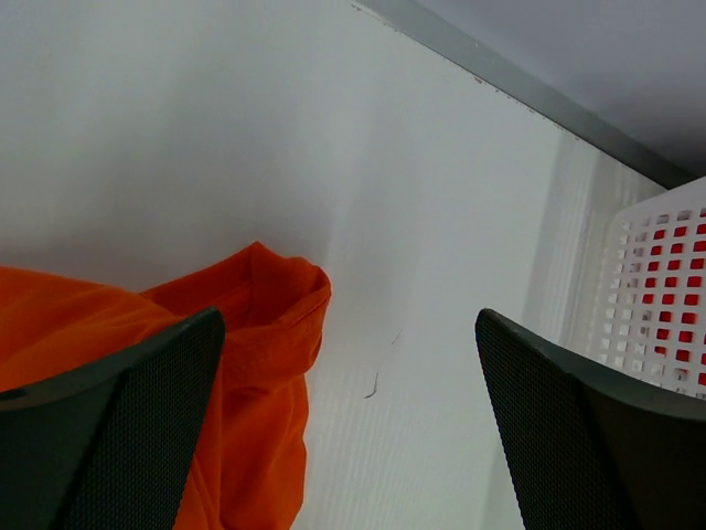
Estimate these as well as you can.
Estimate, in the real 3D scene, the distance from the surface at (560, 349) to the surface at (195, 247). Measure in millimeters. Approx. 158 mm.
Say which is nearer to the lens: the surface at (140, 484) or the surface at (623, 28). The surface at (140, 484).
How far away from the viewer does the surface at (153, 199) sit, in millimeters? Approx. 191 mm.
